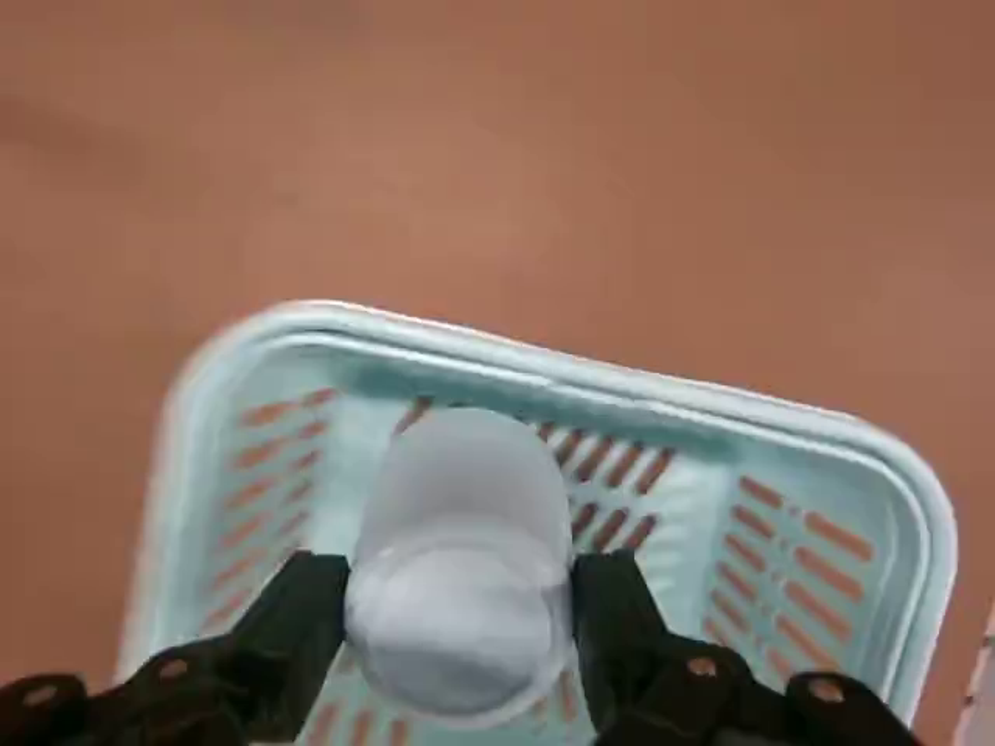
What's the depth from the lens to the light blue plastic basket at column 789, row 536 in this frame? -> About 29.1 centimeters from the camera.
